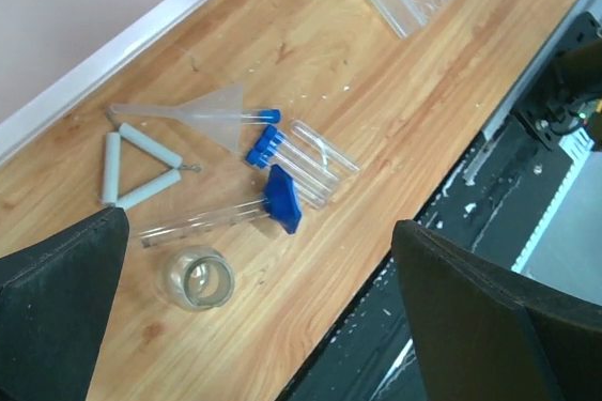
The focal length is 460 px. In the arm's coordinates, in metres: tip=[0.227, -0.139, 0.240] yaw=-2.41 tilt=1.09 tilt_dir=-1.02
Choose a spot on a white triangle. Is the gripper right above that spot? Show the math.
White triangle: at (136, 168)
Where the gripper would land: (164, 239)
Offset right in the picture ≈ -0.025 m
Offset up in the picture ≈ 0.055 m
Picture right, in the arm's axes = (cos(yaw), sin(yaw)) = (cos(-2.41), sin(-2.41)) = (-0.744, -0.668)
Picture up, in the arm's axes = (-sin(yaw), cos(yaw)) = (0.668, -0.744)
Move = offset right × picture right + offset up × picture up = -0.025 × (-0.744, -0.668) + 0.055 × (0.668, -0.744) = (0.055, -0.024) m
Target = tip + move = (0.227, -0.139) + (0.055, -0.024) = (0.282, -0.163) m
Distance to move = √(0.055² + (-0.024)²) = 0.060 m
Lined up (within 0.02 m)? 0.060 ≥ 0.02, so no
